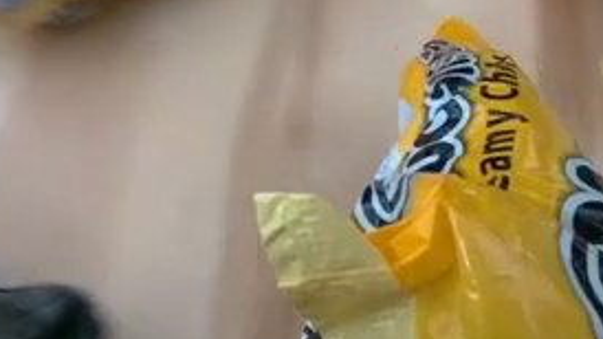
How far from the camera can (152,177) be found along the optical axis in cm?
22.9

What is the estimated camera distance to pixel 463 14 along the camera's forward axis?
0.871 feet

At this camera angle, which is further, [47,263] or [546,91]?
[546,91]

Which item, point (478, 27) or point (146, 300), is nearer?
point (146, 300)

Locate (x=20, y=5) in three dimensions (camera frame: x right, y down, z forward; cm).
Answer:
(-8.3, -4.9, 23.2)

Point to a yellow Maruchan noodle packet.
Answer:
(498, 280)

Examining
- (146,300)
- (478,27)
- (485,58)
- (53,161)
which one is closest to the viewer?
(485,58)

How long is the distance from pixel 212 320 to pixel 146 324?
0.018 metres

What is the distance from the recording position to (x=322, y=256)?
0.079 metres

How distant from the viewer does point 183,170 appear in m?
0.230

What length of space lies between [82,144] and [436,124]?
0.530ft

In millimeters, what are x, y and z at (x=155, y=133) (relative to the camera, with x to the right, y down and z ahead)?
(-46, -11, 237)

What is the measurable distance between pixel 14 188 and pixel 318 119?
9.5cm

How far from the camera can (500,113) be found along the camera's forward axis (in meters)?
0.096

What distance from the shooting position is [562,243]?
77 millimetres

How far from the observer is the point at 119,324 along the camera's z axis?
205 mm

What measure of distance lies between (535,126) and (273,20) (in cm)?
18.0

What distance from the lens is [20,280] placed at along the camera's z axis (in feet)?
0.694
